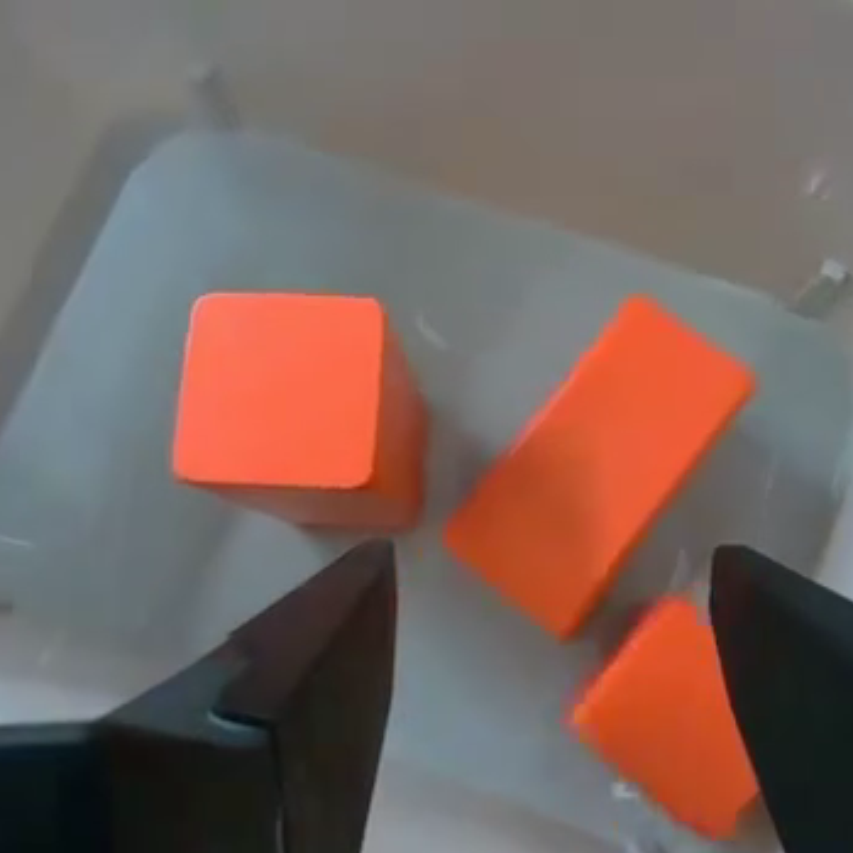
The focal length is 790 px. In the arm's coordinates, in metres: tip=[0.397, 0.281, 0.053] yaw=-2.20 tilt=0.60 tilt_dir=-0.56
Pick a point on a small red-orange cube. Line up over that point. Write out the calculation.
Small red-orange cube: at (651, 717)
Going straight down, the gripper lands at: (573, 599)
Error right in the picture ≈ 0.013 m
Error up in the picture ≈ -0.019 m
Picture right, in the arm's axes = (cos(yaw), sin(yaw)) = (cos(-2.20), sin(-2.20)) = (-0.589, -0.808)
Picture up, in the arm's axes = (-sin(yaw), cos(yaw)) = (0.808, -0.589)
Move = error right · picture right + error up · picture up = 0.013 · (-0.589, -0.808) + (-0.019) · (0.808, -0.589) = (-0.023, 0.001) m
Goal = tip + move = (0.397, 0.281) + (-0.023, 0.001) = (0.374, 0.282) m
Distance to move = √((-0.023)² + 0.001²) = 0.023 m
Lined up already (within 0.02 m)? 0.023 ≥ 0.02, so no
